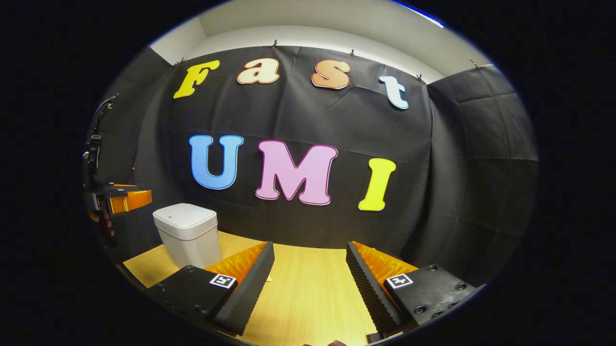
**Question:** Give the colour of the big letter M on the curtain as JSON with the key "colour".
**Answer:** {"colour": "pink"}

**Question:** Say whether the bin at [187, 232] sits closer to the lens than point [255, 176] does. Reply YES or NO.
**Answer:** YES

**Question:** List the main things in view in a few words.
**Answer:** Letters, black curtain, bin, table, gripper jaws

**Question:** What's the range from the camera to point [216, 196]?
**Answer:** 727mm

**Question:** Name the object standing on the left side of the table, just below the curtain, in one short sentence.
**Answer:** It is a white bin with a lid.

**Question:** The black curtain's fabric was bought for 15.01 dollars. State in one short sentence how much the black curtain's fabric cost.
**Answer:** The black curtain's fabric cost 15.01 dollars.

